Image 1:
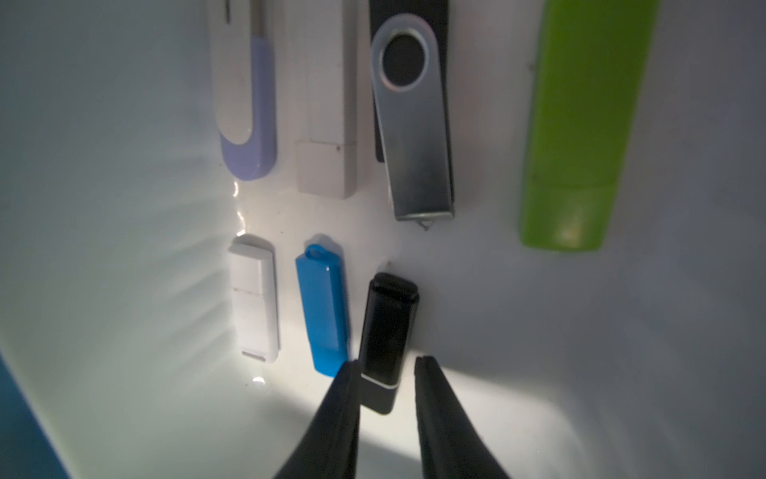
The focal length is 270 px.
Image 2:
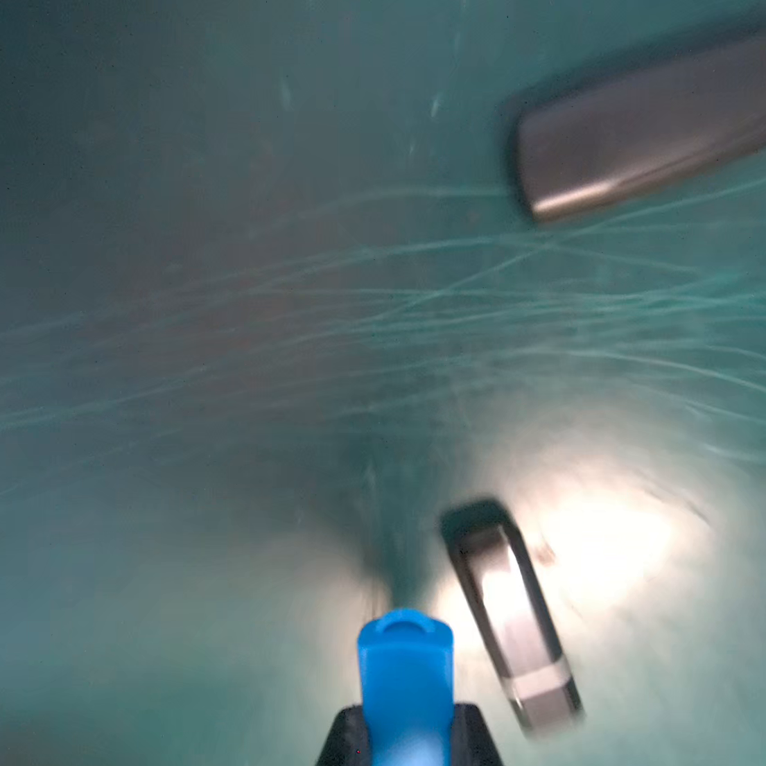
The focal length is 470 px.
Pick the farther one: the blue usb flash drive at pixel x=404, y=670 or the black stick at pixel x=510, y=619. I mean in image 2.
The black stick is the farther one.
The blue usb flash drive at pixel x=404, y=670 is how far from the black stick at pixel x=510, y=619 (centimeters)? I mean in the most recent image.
Roughly 4.1 cm.
